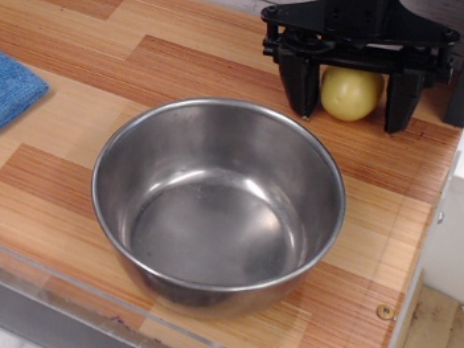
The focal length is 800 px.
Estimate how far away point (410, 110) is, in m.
0.44
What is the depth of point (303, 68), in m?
0.45
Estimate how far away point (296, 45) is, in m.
0.45
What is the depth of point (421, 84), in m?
0.42
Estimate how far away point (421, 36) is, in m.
0.42
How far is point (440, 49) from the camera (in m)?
0.42
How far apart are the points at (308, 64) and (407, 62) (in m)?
0.05
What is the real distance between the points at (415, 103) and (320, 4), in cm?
7.5
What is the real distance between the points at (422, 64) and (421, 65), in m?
0.001
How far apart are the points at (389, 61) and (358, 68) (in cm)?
1.8
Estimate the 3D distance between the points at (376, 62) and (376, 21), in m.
0.03
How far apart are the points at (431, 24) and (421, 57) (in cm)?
1.8
